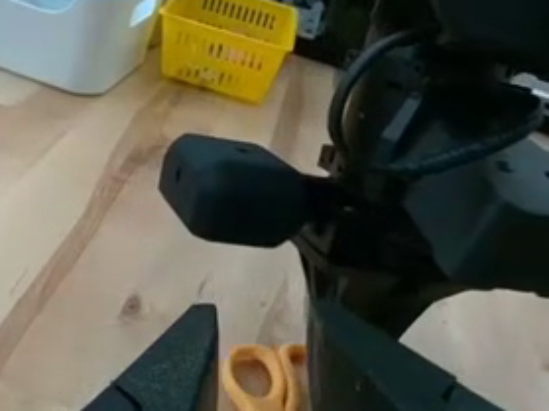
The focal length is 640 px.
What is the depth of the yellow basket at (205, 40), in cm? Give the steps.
Real size ~ 10.1 cm
Opposite edges: (164, 21), (282, 58)
Apparent size = sqrt((282 - 164)**2 + (58 - 21)**2) = 124 px
Distance from the camera = focal length * real size / apparent size = 640 * 10.1 / 124 = 52.1 cm
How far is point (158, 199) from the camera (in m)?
0.390
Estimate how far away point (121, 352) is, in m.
0.280
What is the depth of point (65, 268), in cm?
31.8
